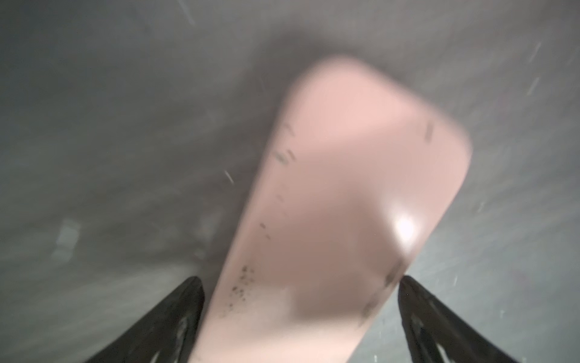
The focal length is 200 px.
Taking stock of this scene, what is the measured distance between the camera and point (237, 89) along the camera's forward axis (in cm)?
8.1

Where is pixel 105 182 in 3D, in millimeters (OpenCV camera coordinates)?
(-79, 3, 85)

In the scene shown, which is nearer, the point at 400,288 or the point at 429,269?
the point at 400,288

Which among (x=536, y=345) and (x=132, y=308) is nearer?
(x=132, y=308)

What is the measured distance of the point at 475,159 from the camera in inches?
3.95

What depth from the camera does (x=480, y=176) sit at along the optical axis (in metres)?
0.10

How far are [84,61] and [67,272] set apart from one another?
8.8cm

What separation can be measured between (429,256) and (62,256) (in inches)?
7.16

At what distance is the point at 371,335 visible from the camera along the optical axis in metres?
0.13

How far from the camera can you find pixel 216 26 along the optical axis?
7.4 centimetres

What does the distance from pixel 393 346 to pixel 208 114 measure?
0.17 m

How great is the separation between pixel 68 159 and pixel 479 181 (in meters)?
0.19

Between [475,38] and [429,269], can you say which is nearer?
[475,38]

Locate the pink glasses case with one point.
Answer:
(339,194)

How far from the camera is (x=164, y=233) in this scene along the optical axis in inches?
3.68

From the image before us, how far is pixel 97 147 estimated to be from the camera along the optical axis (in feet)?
0.27

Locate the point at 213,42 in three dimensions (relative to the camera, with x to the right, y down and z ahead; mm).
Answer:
(-31, -46, 75)

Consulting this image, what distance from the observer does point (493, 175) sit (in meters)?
0.10
